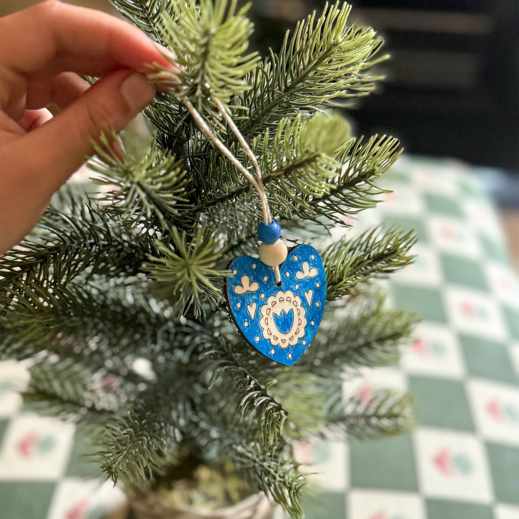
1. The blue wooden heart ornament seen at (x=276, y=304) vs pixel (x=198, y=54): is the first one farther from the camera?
Yes
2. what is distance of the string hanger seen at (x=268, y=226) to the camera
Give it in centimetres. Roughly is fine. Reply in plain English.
The distance between the lens and the string hanger seen at (x=268, y=226) is 34 centimetres.
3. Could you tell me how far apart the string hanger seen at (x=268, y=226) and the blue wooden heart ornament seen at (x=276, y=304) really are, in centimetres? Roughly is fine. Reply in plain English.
The real-world distance between the string hanger seen at (x=268, y=226) and the blue wooden heart ornament seen at (x=276, y=304) is approximately 4 centimetres.
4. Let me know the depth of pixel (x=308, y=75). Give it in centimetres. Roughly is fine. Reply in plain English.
Along the camera's viewing axis, pixel (x=308, y=75) is 34 centimetres out.
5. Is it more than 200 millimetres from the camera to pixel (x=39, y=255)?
Yes
